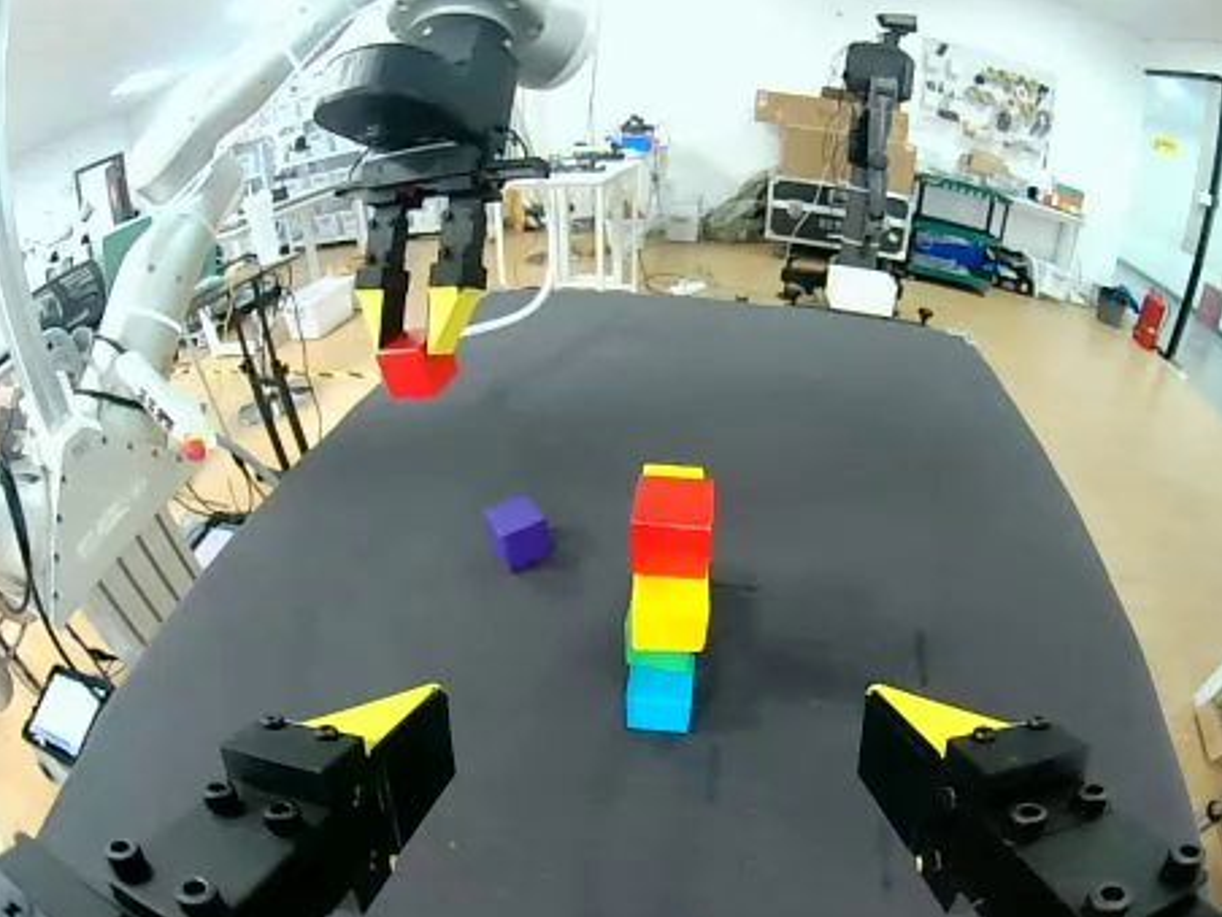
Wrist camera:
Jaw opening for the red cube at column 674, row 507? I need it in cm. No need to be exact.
About 3 centimeters.
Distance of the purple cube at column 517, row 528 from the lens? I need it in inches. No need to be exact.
About 13 inches.
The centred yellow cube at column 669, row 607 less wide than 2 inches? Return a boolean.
True
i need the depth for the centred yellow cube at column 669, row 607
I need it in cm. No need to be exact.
About 23 centimeters.
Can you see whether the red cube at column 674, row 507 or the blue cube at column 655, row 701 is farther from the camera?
The blue cube.
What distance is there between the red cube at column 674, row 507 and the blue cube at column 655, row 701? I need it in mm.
About 99 millimeters.
